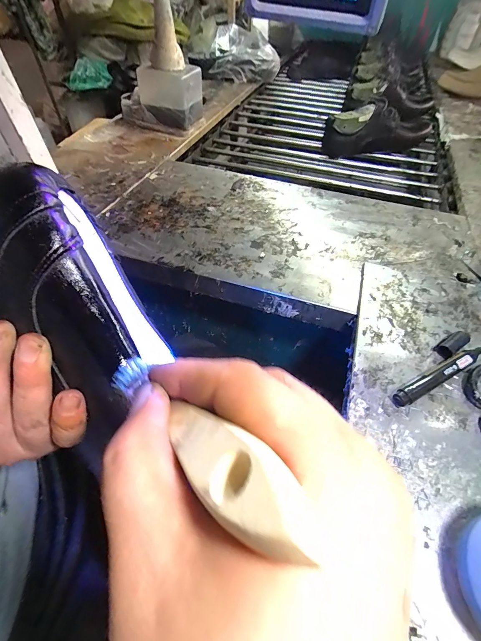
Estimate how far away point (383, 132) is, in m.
0.707
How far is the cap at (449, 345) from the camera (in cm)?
32.9
